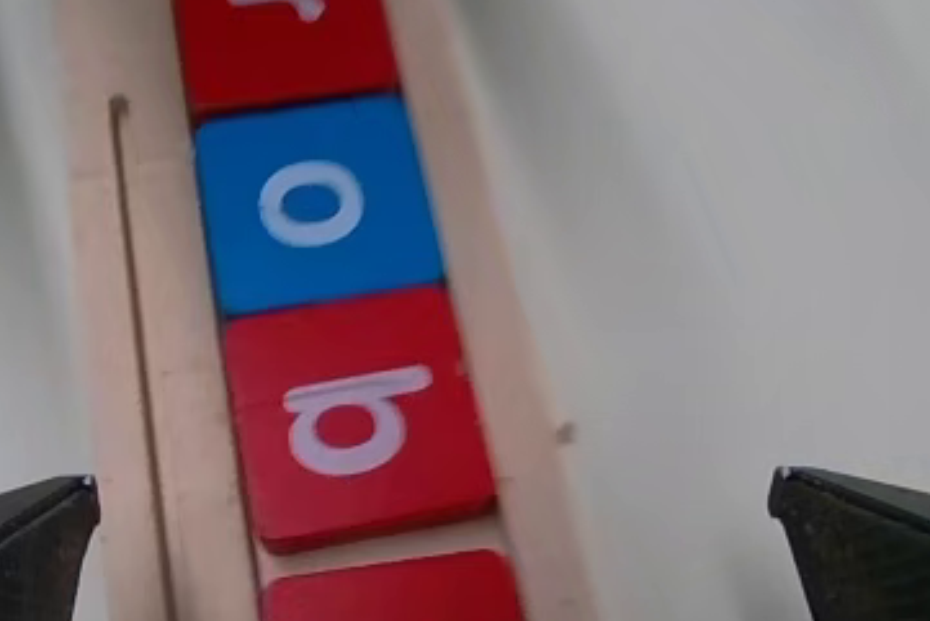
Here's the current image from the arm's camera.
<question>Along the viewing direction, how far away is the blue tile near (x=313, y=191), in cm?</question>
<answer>Approx. 12.8cm.</answer>
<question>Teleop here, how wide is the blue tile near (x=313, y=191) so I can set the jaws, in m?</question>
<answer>Approx. 0.028m.</answer>
